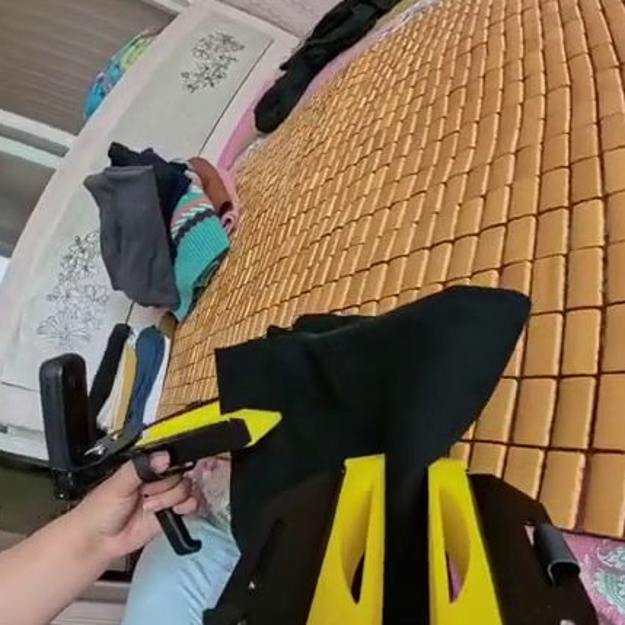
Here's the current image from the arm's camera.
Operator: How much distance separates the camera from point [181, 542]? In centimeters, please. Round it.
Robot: 29 centimeters
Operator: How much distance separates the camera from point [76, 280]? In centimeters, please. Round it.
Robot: 112 centimeters
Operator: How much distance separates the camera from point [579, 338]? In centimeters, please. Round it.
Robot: 17 centimeters
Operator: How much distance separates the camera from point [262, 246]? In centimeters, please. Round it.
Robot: 64 centimeters
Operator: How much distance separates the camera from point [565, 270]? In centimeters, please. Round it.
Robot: 20 centimeters
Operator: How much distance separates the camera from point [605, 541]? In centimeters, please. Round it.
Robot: 12 centimeters
